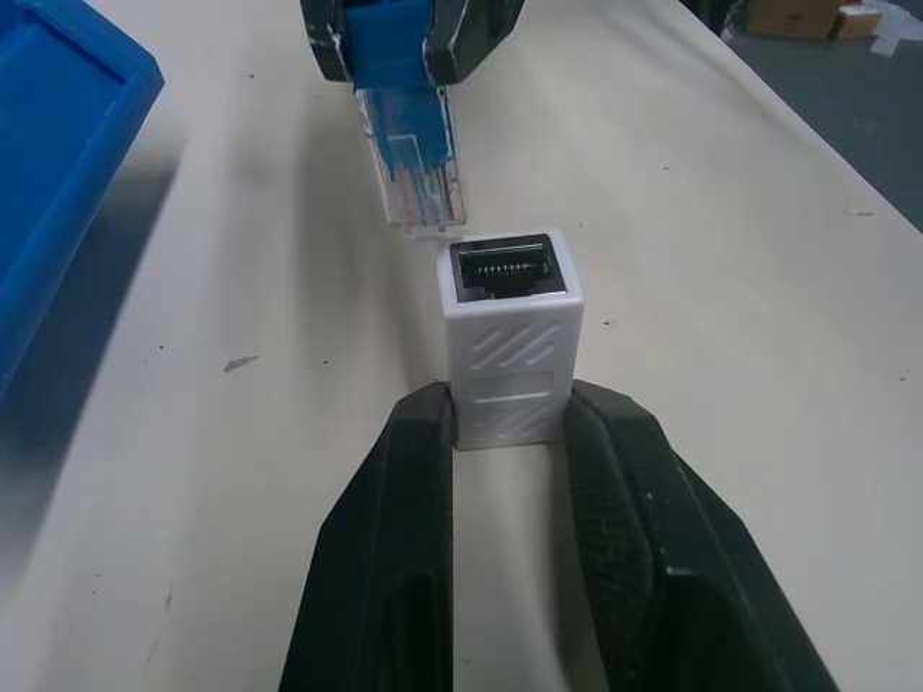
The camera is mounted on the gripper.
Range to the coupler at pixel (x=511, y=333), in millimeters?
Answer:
About 84 millimeters
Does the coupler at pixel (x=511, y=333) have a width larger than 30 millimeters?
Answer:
No
